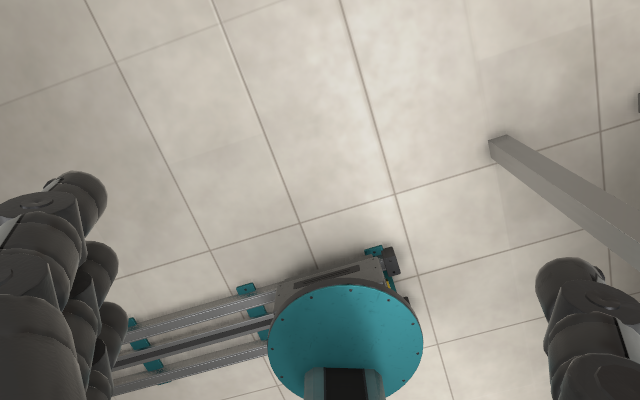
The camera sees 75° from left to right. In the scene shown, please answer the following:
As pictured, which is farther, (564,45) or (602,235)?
(564,45)

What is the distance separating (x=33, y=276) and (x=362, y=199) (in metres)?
1.195

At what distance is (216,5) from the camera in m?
1.044

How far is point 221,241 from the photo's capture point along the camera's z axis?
130.4 cm

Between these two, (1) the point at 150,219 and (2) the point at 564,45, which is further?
(1) the point at 150,219

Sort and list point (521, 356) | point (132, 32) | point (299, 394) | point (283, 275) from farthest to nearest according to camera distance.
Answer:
point (521, 356)
point (283, 275)
point (299, 394)
point (132, 32)

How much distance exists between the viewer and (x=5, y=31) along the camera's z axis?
3.492 feet

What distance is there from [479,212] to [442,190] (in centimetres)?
14.1

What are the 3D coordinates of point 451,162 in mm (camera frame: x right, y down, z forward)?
(381, -109, 1208)

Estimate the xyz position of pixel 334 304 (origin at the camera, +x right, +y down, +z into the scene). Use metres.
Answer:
(0.038, 0.275, 1.096)

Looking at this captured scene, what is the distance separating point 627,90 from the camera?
1132 millimetres

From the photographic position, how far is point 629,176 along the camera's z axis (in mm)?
1228

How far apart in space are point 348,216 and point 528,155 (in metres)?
0.519

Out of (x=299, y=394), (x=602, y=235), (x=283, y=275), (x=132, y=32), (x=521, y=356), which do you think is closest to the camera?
(x=602, y=235)

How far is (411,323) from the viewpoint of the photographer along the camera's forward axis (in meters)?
1.122

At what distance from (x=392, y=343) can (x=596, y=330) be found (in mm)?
1121

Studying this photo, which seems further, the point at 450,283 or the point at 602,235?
the point at 450,283

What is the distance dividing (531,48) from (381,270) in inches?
27.96

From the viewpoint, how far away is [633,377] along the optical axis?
0.269 feet

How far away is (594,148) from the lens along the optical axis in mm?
1194

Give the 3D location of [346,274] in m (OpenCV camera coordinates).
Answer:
(0.076, 0.215, 1.201)

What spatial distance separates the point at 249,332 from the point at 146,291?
36.6 cm

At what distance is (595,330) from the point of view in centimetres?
9.7
